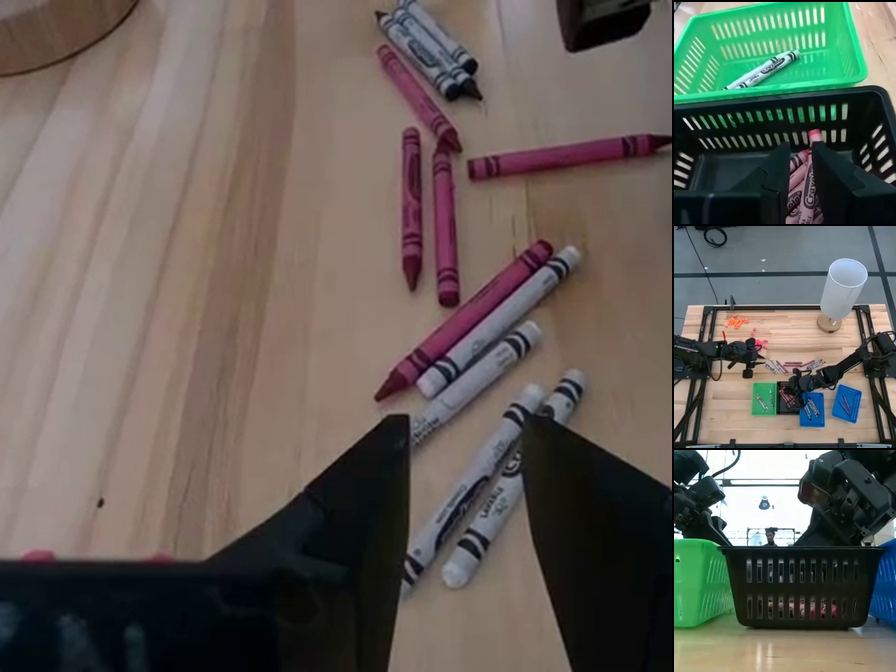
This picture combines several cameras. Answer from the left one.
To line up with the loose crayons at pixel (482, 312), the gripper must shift right.
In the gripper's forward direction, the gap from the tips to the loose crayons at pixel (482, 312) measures 5 inches.
